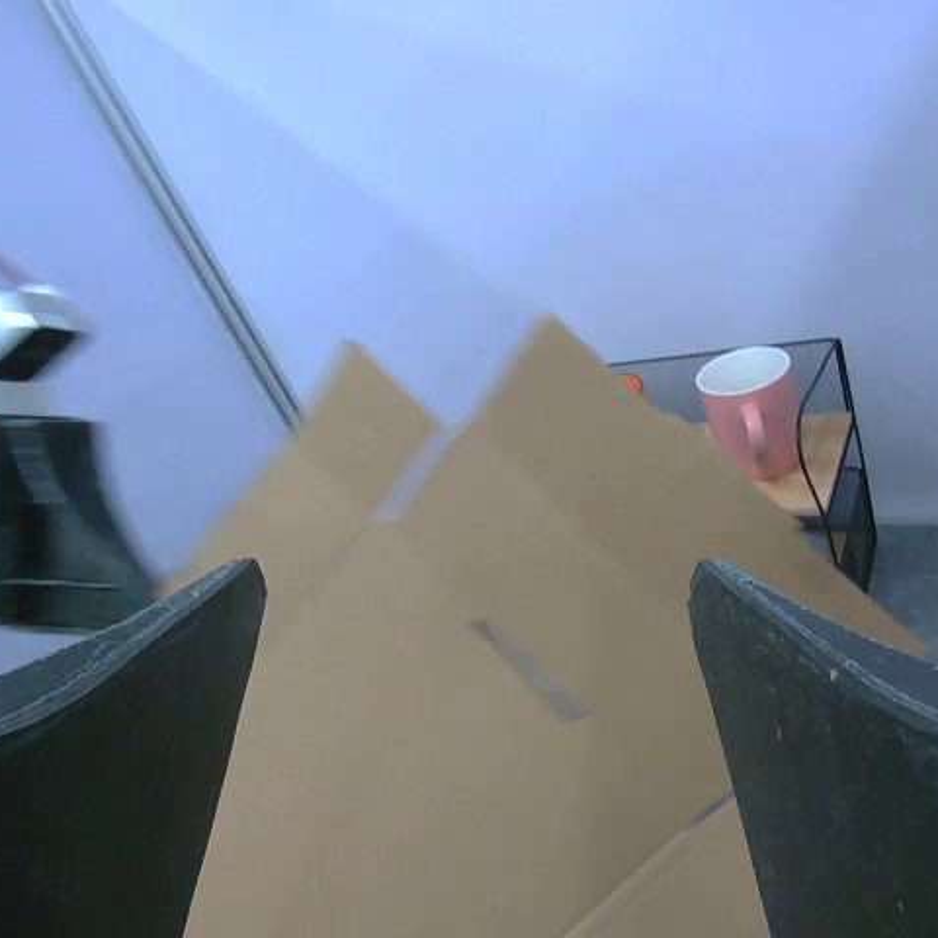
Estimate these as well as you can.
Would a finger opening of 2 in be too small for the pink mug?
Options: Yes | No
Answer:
Yes
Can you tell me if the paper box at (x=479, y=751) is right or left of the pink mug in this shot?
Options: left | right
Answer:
left
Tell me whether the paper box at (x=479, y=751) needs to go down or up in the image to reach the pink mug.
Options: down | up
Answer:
up
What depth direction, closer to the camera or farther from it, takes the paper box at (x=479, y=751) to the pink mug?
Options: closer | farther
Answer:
farther
